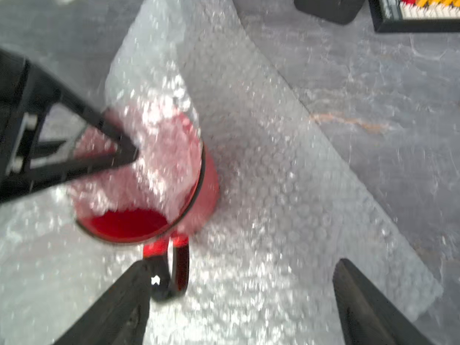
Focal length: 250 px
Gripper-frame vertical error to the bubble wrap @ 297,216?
The gripper should go 7.6 centimetres down.
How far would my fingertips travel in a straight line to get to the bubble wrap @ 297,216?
The bubble wrap @ 297,216 is 14.6 centimetres away.
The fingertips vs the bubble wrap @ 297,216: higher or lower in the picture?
The fingertips are lower in the picture.
